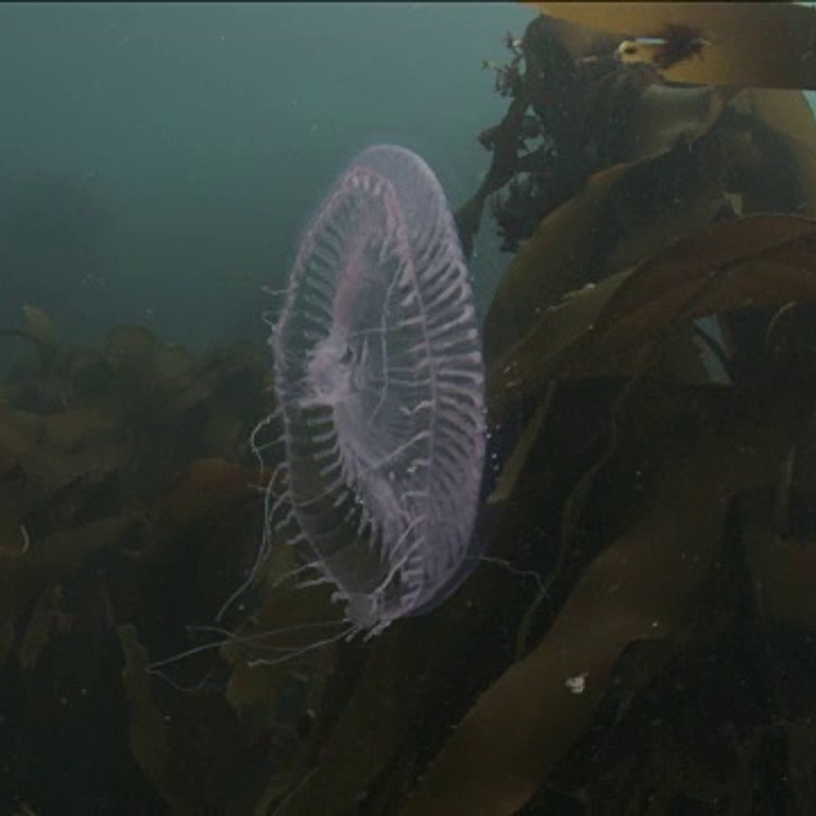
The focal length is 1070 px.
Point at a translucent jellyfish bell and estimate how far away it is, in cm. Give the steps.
Position in the image: (381, 391)
Edge pixels: (377, 146), (386, 626)
Size in pixels = sqrt((386 - 377)**2 + (626 - 146)**2) = 480 px
Physical size ~ 11.0 cm
Distance = focal length * physical size / size in pixels = 1070 * 11.0 / 480 = 24.5 cm
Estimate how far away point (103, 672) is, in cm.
29.0
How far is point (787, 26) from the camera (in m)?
0.214
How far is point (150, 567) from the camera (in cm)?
29.3
